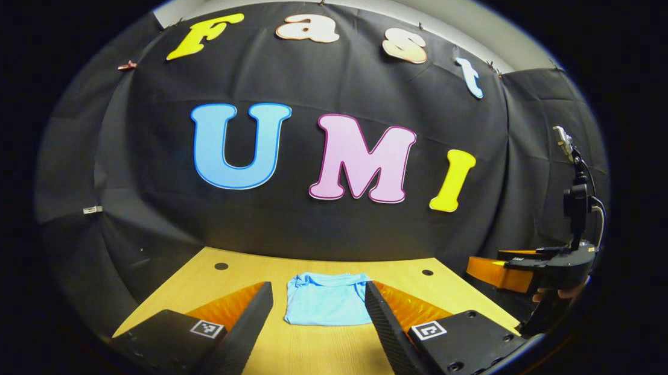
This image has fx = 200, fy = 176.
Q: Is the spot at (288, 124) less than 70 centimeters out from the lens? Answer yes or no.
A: Yes
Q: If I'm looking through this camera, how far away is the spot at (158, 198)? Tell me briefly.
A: Close to 50.6 centimeters.
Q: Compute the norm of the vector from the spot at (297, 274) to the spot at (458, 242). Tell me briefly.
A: They're about 77.2 centimeters apart.
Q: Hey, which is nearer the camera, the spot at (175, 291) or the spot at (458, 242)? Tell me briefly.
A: The spot at (175, 291) is closer to the camera.
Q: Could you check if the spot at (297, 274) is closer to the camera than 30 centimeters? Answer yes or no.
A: No
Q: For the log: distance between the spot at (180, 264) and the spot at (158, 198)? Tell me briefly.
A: I'd say 33.2 centimeters.
